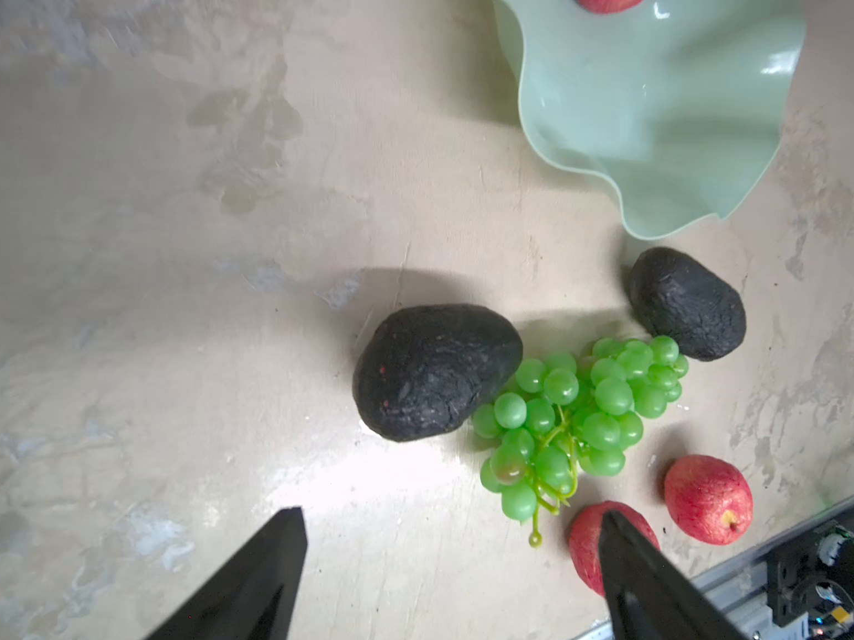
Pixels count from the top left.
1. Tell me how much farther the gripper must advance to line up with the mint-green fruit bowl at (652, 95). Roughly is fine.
about 25 cm
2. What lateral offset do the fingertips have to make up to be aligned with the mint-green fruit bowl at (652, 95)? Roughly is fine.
right by 15 cm
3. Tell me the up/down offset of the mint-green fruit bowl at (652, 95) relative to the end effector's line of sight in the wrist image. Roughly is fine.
up by 10 cm
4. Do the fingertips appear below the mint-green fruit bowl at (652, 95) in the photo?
yes
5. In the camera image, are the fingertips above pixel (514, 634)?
yes
